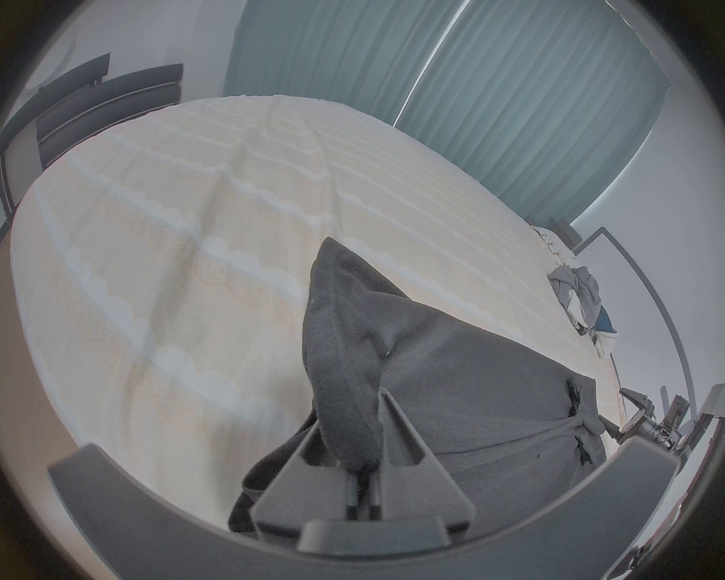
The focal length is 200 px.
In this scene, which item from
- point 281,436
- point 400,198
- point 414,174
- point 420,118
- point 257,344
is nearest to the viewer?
point 281,436

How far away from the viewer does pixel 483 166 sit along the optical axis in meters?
1.173

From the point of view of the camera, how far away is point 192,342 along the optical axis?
3.31 inches

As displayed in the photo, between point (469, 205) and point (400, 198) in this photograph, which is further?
point (469, 205)

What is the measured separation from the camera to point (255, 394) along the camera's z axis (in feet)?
0.281

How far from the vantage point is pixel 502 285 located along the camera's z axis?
0.894ft

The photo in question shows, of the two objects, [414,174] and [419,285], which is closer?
[419,285]

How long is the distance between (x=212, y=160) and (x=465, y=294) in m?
0.335

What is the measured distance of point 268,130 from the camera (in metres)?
0.265

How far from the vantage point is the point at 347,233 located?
183 mm

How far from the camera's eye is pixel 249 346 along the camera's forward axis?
3.83 inches

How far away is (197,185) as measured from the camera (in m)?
0.137

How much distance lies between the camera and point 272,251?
138 millimetres

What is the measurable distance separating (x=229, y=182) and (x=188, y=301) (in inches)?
5.08

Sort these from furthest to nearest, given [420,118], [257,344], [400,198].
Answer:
[420,118], [400,198], [257,344]

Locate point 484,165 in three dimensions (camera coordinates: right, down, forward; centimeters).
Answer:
(92.7, -93.5, 116.9)

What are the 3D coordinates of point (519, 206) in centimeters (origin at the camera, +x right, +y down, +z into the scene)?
(132.7, -70.4, 128.9)

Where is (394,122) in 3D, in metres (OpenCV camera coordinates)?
(0.238, -1.200, 1.123)

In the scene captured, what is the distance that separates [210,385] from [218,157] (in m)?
0.250

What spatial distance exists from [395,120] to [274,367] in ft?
5.358

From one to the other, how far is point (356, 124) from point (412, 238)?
584 millimetres

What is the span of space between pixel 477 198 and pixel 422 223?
1.671 ft

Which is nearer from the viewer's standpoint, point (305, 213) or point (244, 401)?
point (244, 401)
